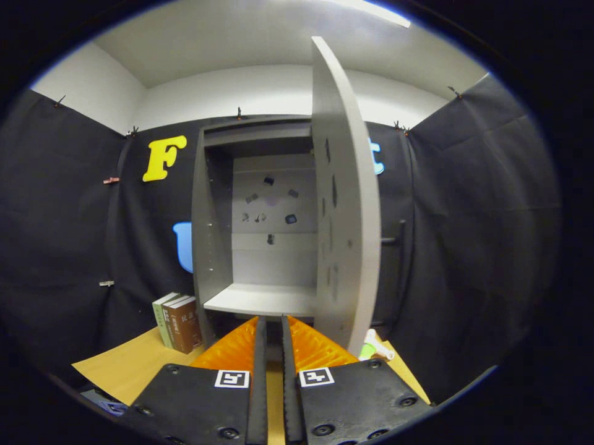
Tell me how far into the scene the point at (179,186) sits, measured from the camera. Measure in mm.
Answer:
The camera is 885 millimetres from the point at (179,186).
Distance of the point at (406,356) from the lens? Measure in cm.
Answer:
The camera is 80.0 centimetres from the point at (406,356).
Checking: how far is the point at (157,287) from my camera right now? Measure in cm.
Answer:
The depth is 82.9 centimetres.
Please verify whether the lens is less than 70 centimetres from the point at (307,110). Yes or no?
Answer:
no
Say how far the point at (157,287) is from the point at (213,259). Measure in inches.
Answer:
Around 22.4 inches, point to point.
